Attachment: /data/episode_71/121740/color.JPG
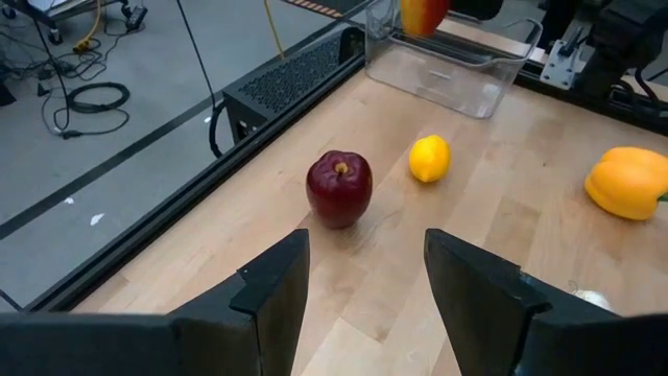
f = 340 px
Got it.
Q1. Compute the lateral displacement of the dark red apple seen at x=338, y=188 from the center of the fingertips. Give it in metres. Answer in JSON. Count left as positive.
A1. {"left_m": 0.009}

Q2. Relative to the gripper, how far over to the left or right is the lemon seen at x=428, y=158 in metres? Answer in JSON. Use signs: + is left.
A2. {"left_m": -0.101}

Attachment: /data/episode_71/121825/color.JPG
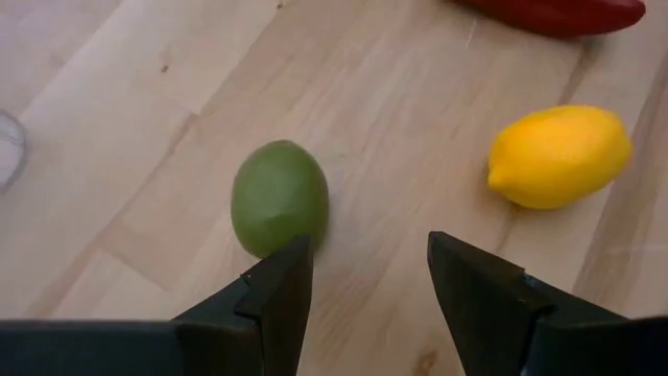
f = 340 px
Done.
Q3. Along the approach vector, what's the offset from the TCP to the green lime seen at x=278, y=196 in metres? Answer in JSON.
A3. {"value_m": 0.044}

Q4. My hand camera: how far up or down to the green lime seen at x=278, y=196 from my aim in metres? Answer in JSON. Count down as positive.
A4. {"down_m": -0.002}

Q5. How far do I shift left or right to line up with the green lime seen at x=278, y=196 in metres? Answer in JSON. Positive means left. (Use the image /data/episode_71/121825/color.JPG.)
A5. {"left_m": 0.036}

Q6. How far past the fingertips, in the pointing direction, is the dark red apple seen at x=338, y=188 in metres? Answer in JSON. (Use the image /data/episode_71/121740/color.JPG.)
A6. {"value_m": 0.214}

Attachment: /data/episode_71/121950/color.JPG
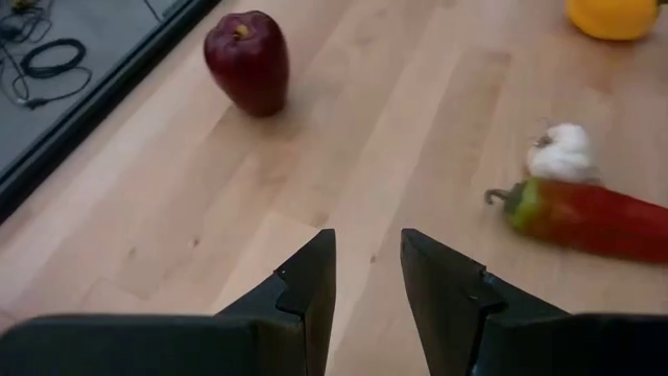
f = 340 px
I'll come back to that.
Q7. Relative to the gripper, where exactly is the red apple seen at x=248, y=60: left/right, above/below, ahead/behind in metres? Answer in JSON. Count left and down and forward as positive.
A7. {"left_m": 0.080, "down_m": -0.061, "forward_m": 0.184}

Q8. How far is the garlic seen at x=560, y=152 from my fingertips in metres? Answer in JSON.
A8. {"value_m": 0.202}

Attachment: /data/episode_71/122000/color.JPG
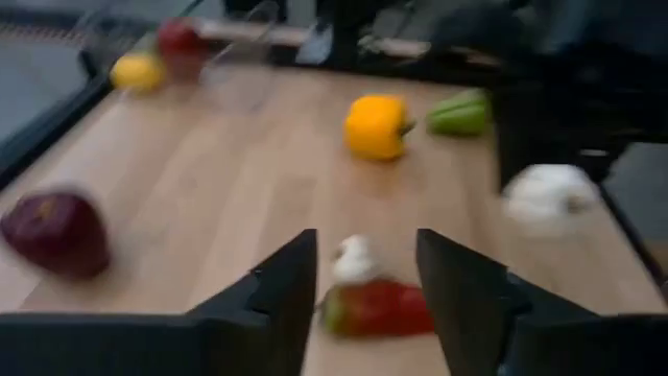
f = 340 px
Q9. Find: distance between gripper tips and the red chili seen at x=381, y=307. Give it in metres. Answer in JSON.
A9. {"value_m": 0.191}

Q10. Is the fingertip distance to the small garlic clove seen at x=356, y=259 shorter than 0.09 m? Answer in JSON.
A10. {"value": false}

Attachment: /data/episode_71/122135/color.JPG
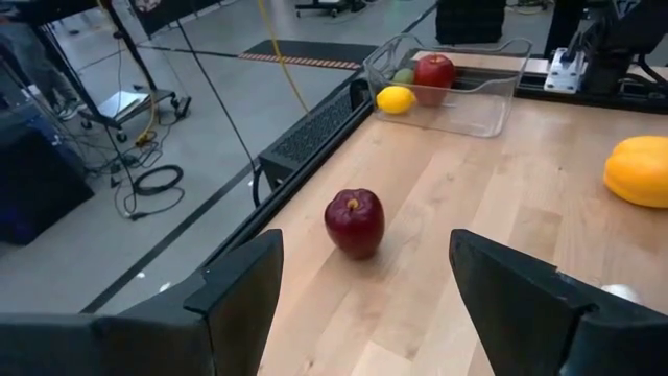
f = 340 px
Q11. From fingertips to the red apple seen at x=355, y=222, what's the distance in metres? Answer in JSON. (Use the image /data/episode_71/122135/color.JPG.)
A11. {"value_m": 0.259}

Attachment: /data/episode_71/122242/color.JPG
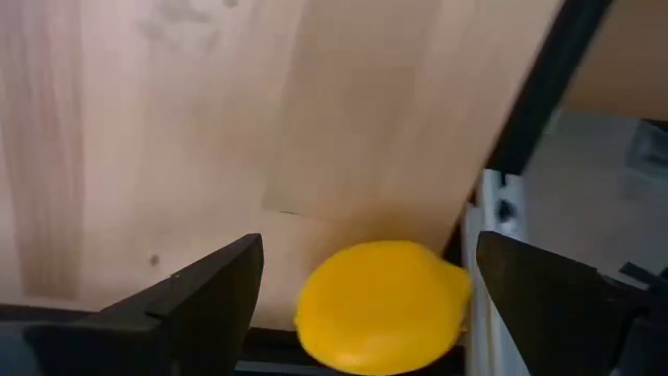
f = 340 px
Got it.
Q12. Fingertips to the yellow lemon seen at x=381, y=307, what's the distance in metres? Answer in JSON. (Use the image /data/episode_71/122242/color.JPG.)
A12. {"value_m": 0.033}

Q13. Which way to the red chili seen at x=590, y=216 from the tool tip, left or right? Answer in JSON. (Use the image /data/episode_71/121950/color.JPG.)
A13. {"value": "right"}

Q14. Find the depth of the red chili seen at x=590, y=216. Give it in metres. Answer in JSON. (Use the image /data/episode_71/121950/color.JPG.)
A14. {"value_m": 0.221}

